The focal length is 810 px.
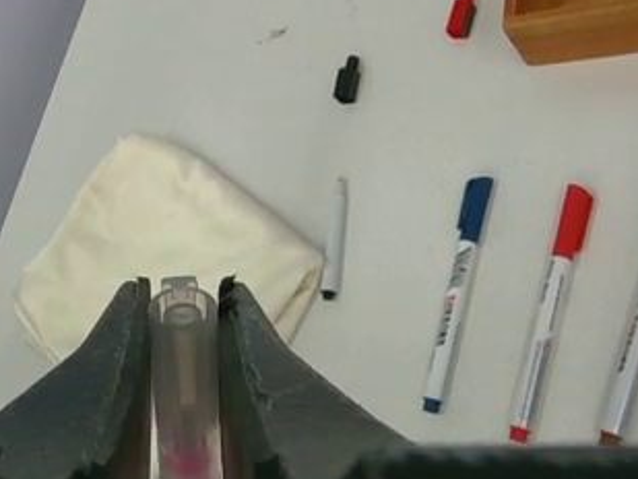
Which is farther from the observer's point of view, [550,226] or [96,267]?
[96,267]

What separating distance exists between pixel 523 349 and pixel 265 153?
0.781ft

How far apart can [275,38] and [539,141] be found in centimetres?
23.8

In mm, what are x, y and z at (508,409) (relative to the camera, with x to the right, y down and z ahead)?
(98, 89, 447)

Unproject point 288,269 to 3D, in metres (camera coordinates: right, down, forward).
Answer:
(-0.021, 0.019, 0.529)

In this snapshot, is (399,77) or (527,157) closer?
(527,157)

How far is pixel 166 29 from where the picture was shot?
708 mm

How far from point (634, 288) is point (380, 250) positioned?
14.7 centimetres

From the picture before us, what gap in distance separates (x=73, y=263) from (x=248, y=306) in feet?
1.743

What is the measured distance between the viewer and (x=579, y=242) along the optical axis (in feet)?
1.488

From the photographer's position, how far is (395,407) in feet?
1.571

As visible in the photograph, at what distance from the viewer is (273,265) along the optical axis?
53.6 cm

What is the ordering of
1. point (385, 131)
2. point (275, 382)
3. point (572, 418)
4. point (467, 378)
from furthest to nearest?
1. point (385, 131)
2. point (467, 378)
3. point (572, 418)
4. point (275, 382)

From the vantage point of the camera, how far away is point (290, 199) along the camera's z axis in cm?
56.9

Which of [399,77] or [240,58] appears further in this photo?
[240,58]

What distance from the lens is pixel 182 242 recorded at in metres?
0.589

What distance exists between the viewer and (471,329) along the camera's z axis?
471 mm

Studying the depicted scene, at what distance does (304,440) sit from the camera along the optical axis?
3.11 inches

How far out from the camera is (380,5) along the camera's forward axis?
1.932ft

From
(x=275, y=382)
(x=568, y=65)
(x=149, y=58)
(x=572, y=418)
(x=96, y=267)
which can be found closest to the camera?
(x=275, y=382)

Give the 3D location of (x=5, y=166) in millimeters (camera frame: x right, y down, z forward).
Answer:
(-325, -76, 799)

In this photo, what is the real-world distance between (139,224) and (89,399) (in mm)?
540

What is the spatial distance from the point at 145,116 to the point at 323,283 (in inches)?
10.17
